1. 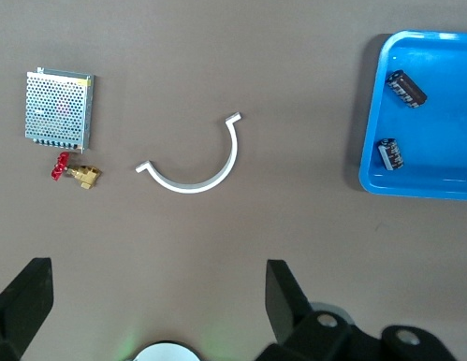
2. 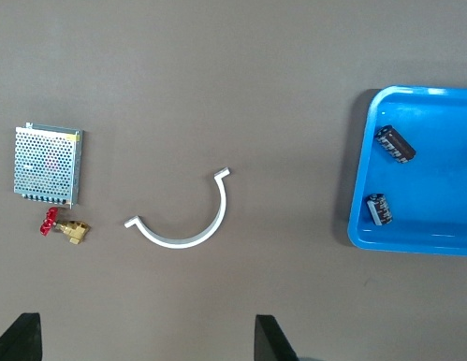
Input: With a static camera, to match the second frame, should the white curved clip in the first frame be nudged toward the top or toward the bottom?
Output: toward the bottom
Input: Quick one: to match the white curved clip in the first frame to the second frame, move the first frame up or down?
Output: down
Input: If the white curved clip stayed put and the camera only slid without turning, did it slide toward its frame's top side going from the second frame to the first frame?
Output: no
